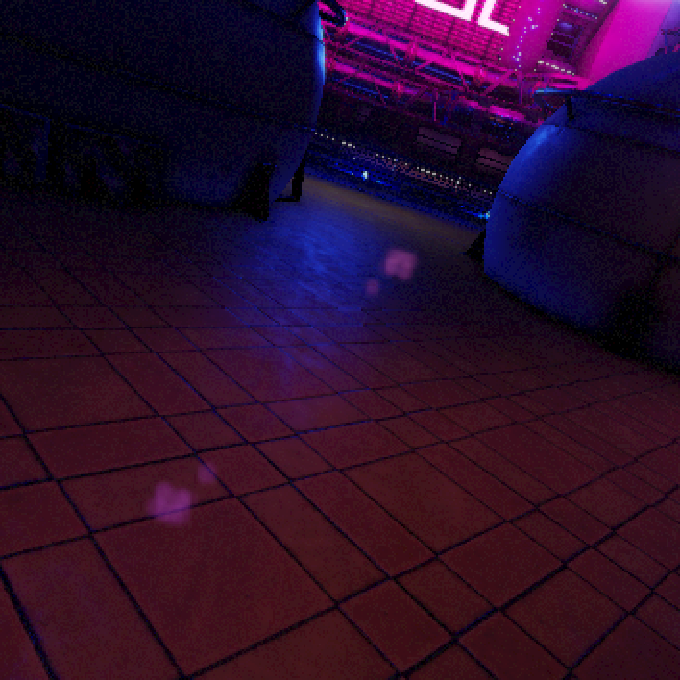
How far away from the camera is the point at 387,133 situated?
4861cm

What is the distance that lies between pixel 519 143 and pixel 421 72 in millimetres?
12488

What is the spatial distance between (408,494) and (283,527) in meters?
1.11

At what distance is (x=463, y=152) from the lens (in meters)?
48.7

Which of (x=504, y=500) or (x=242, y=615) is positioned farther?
(x=504, y=500)

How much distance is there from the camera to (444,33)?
4452 cm

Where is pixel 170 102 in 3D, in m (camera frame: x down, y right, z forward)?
(-3.59, -2.62, 9.38)

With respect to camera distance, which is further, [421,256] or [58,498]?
[421,256]

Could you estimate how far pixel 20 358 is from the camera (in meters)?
4.10

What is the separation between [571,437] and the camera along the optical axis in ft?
20.6

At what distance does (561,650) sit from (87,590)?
244 cm

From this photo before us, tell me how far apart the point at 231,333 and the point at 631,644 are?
3.95 metres

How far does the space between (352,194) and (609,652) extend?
58.2ft

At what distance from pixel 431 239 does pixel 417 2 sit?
113ft

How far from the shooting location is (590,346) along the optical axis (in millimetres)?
10508

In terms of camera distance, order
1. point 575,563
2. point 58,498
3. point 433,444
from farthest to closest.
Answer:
point 433,444 > point 575,563 > point 58,498

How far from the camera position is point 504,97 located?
4475cm

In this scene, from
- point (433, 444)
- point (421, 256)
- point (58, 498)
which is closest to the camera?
point (58, 498)

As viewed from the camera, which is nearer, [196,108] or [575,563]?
[575,563]

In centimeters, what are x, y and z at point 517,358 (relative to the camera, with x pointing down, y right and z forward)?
(26, 233, 834)

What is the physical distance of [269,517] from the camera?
135 inches

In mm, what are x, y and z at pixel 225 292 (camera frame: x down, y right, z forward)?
(-512, -1298, 6835)

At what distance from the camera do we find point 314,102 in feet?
39.0
